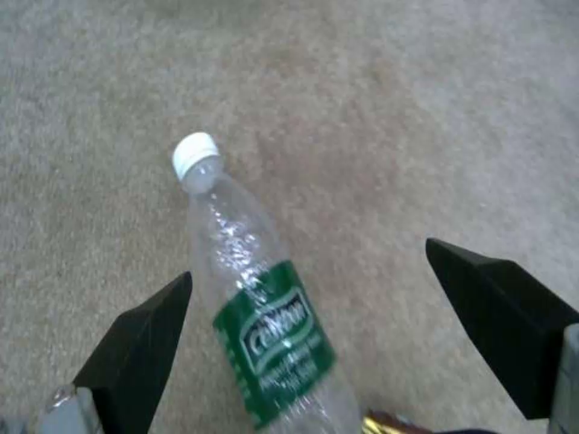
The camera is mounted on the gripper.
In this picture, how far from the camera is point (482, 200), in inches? around 11.3 in
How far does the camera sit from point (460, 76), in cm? around 33.0 cm
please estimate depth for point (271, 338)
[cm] around 15.0 cm
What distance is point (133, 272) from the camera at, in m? around 0.191 m
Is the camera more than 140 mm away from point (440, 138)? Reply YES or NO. YES
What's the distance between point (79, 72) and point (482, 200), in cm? around 35.8 cm
